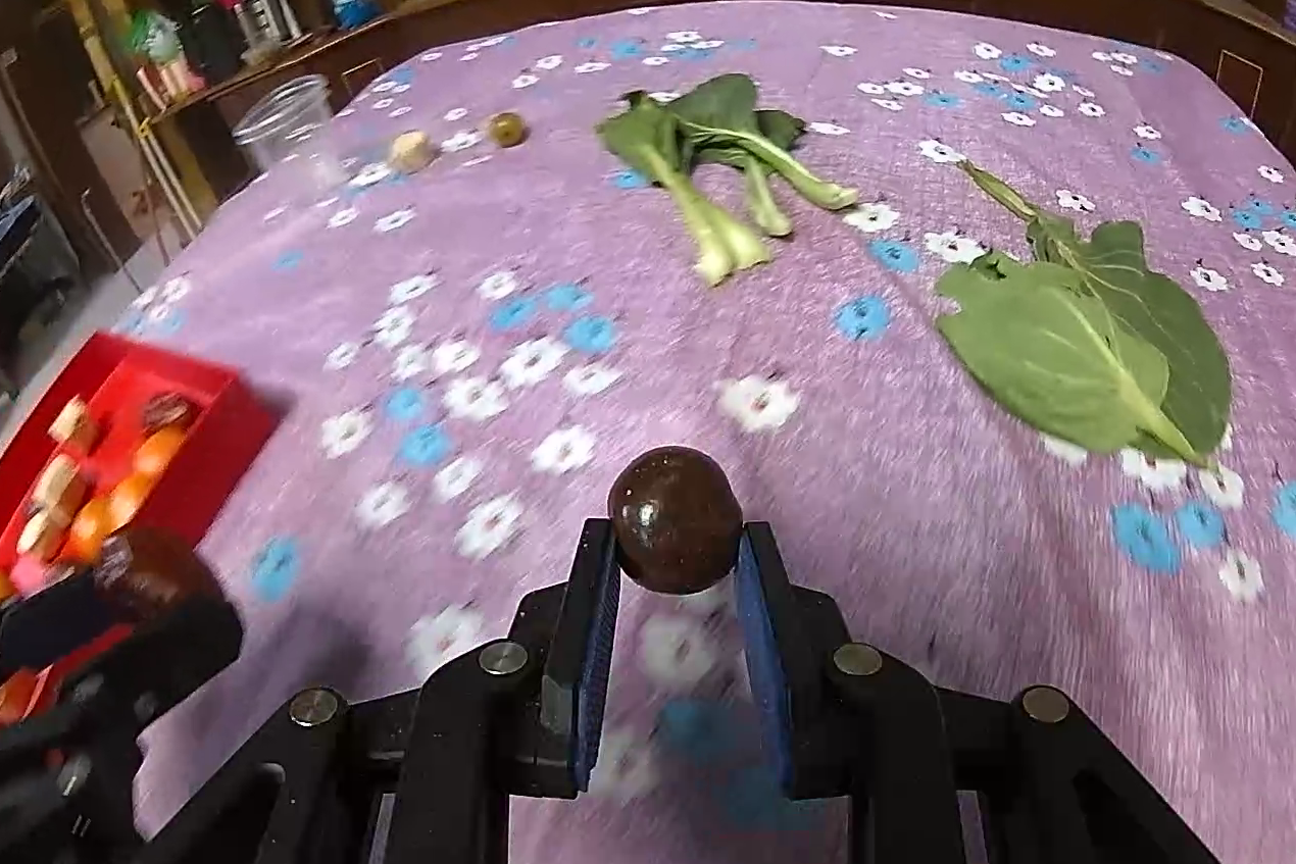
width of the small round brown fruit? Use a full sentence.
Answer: The physical width of the small round brown fruit comes out to 2.5 cm.
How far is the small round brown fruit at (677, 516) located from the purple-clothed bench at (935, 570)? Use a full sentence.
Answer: The actual distance between the small round brown fruit and the purple-clothed bench is close to 9.2 cm.
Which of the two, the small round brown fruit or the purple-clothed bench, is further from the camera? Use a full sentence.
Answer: Checking the small round brown fruit against the purple-clothed bench, the farther from the camera turns out to be the purple-clothed bench.
